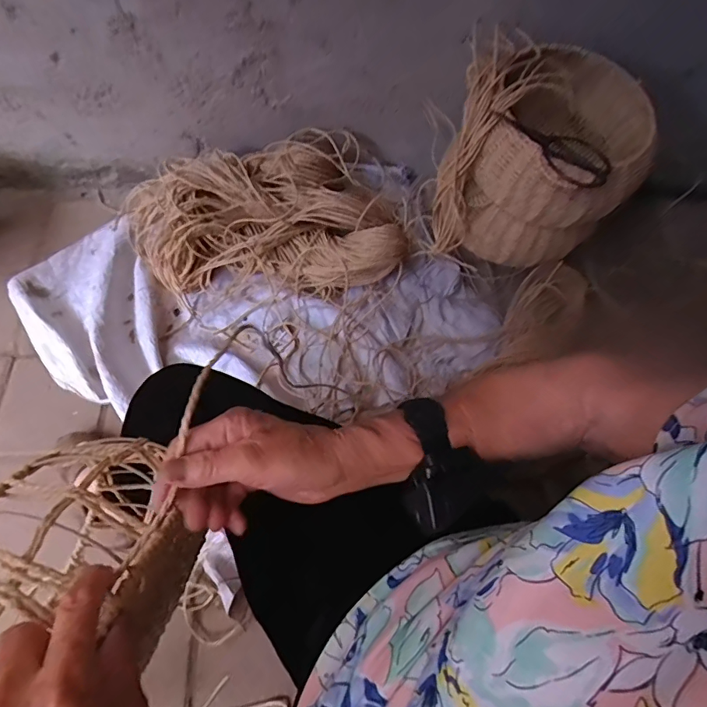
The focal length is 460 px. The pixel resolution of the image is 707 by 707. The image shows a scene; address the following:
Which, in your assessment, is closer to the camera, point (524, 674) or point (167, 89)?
point (524, 674)

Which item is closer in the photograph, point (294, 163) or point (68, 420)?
point (68, 420)

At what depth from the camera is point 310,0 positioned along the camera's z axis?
768 millimetres

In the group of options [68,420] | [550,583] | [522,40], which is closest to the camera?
[550,583]

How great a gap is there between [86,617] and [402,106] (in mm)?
1081

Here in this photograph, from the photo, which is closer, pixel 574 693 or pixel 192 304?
pixel 574 693

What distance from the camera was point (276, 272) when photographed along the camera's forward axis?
1005mm

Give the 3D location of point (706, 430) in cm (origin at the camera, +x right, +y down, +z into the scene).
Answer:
(18.1, 4.0, 23.8)

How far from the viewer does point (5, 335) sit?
0.976 meters

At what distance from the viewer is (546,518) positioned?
0.802ft

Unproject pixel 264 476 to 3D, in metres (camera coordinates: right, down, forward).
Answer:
(-0.058, 0.080, 0.303)

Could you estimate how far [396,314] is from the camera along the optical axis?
101.0 centimetres

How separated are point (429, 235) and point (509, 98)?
28.0 centimetres

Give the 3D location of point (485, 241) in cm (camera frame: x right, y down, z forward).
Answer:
(25.2, -21.4, 88.6)

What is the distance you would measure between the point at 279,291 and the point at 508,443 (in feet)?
2.396

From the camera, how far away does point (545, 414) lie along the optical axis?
1.149 ft

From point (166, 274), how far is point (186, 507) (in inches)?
31.71

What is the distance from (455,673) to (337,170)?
0.963m

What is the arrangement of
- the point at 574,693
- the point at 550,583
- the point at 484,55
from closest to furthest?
the point at 574,693, the point at 550,583, the point at 484,55

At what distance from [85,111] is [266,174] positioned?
0.381 metres

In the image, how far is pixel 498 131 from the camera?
72.9 cm

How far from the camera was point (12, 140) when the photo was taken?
39.46 inches

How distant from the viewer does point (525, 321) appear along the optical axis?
1019 millimetres
